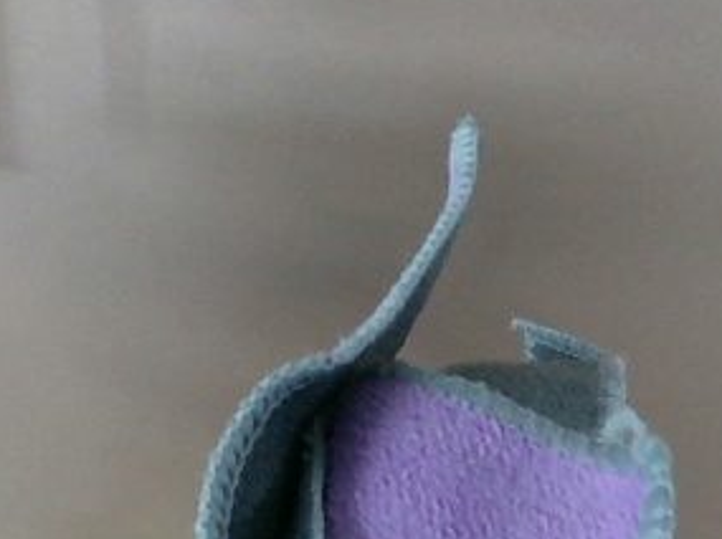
- What's nearer the camera in this picture, point (426, 51) or point (274, 383)?
- point (274, 383)
- Tell me the distance from the viewpoint to point (644, 320). I need it in cm.
- 49.0 cm
- What is the true 3D distance from point (257, 153) to point (305, 168)? I need it in cm.
- 3.4 cm
- Depth reading at point (257, 153)? I need it in cm.
- 57.6 cm
